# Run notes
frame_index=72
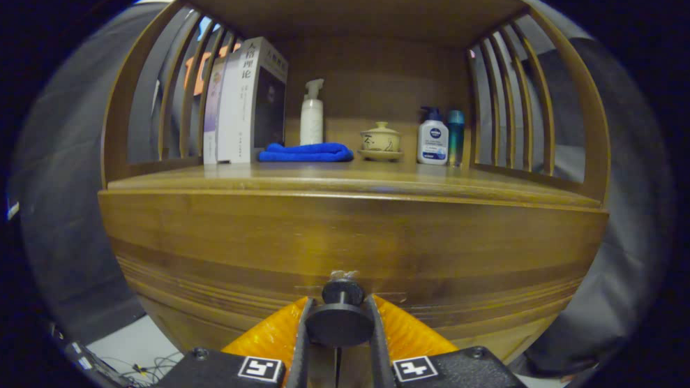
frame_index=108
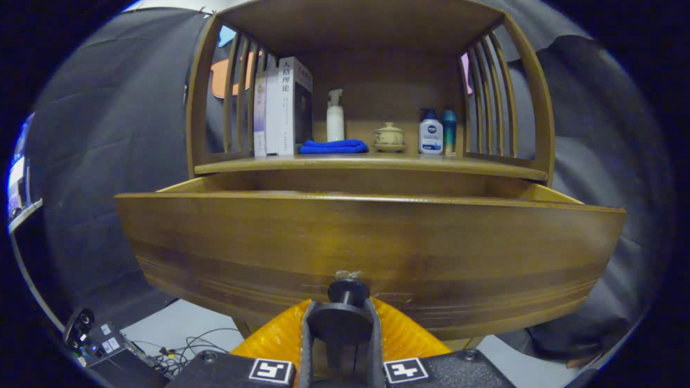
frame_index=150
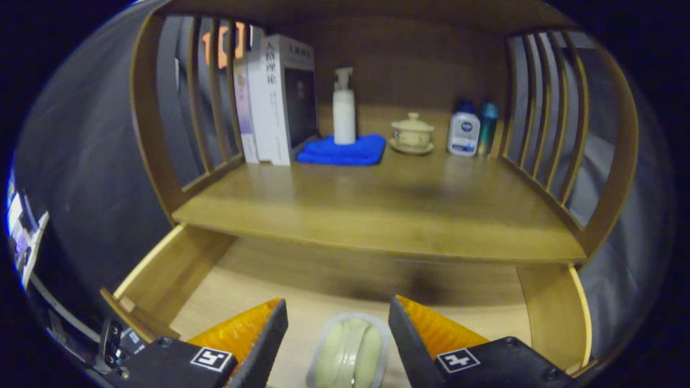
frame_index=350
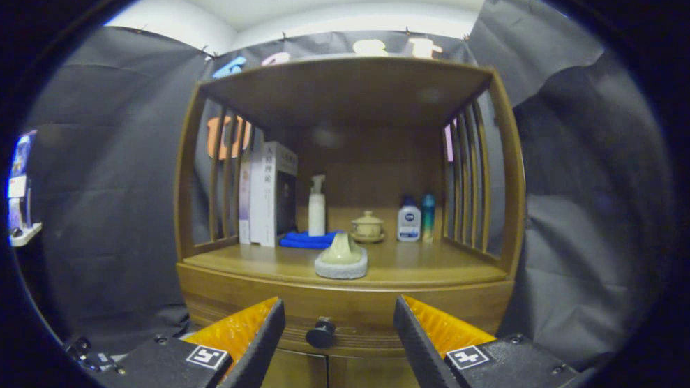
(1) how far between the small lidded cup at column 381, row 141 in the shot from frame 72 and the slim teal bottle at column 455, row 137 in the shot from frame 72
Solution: I'd say 18.1 cm.
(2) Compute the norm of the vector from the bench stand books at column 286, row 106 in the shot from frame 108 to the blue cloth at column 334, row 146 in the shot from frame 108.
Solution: It comes to 14.7 cm.
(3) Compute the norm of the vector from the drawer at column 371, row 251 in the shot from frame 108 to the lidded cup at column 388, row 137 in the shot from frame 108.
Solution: That's roughly 42.9 cm.
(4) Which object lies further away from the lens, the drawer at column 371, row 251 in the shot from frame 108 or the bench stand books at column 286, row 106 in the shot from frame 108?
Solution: It's the bench stand books.
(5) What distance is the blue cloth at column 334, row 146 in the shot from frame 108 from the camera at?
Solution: About 46.5 cm.
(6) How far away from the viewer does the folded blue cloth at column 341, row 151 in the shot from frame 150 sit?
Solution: Approximately 36.4 cm.
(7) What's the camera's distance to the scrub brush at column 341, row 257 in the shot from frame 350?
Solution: It's roughly 28.8 cm from the lens.
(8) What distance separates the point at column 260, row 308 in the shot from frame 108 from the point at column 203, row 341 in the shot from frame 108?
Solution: It's about 100.6 cm.
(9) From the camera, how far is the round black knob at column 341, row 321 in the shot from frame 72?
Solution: Roughly 9.7 cm.
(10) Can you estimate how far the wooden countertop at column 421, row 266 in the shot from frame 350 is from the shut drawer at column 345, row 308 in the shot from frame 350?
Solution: That's roughly 15.3 cm.
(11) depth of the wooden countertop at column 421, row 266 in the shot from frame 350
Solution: I'd estimate 33.4 cm.
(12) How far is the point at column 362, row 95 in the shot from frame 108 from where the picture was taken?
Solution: 56.3 cm or so.
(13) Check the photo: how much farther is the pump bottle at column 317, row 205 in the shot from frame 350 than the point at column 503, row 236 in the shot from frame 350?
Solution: 30.7 cm farther.
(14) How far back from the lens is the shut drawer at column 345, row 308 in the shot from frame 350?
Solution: 25.4 cm from the camera.
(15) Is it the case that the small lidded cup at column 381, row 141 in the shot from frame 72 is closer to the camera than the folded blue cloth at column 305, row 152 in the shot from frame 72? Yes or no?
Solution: no
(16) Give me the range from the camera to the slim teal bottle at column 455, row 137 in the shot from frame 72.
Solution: About 42.6 cm from the camera.
